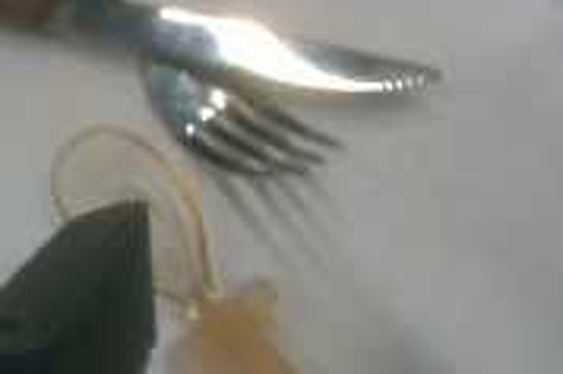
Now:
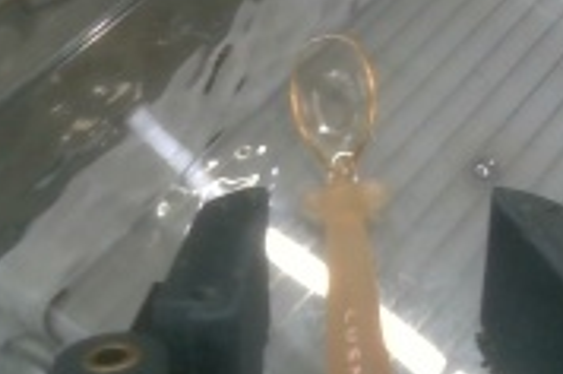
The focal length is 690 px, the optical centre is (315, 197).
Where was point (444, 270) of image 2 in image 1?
out of view
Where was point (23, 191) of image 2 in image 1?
out of view
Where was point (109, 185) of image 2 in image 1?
out of view
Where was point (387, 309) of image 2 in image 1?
out of view
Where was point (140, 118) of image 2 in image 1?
out of view
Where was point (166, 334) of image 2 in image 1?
on the gripper
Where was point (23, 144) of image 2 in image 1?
out of view
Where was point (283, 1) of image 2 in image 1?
out of view
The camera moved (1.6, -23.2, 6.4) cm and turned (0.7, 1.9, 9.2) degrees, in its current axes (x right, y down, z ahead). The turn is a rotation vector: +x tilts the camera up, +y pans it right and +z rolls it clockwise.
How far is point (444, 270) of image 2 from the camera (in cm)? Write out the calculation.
Match in image 1: out of view, so can't triangulate
Estimated depth ≈ 20.7 cm
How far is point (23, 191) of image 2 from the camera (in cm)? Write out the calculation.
Match in image 1: out of view, so can't triangulate
Estimated depth ≈ 17.2 cm
